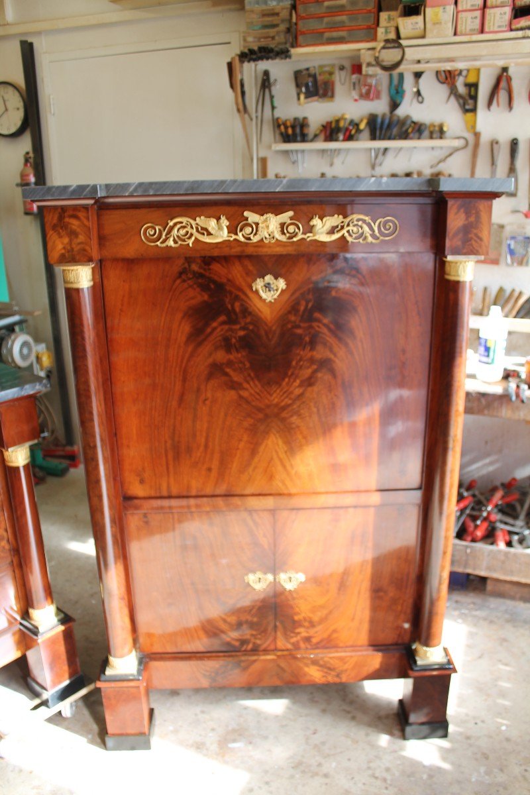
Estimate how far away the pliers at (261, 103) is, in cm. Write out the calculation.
Edge pixels: (261, 74), (261, 139)
Actual span across the view ≈ 26.2 cm
Span in pixels = 139 − 74 = 65 px
Focal length ≈ 640 px
Depth = focal length × actual span ÷ span in pixels = 640 × 26.2 ÷ 65 = 258.0 cm
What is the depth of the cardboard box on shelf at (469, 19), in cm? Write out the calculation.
Edge pixels: (455, 21), (482, 21)
Actual span across the view ≈ 9.2 cm
Span in pixels = 482 − 455 = 27 px
Depth = focal length × actual span ÷ span in pixels = 640 × 9.2 ÷ 27 = 218.1 cm
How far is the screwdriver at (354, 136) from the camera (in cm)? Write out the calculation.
Edge pixels: (368, 117), (342, 159)
Actual span across the view ≈ 19.7 cm
Span in pixels = √((368 − 342)² + (159 − 117)²) = 49 px
Depth = focal length × actual span ÷ span in pixels = 640 × 19.7 ÷ 49 = 257.3 cm
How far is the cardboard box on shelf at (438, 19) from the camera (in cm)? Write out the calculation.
Edge pixels: (430, 0), (430, 38)
Actual span across the view ≈ 13.3 cm
Span in pixels = 38 − 0 = 38 px
Depth = focal length × actual span ÷ span in pixels = 640 × 13.3 ÷ 38 = 224.0 cm
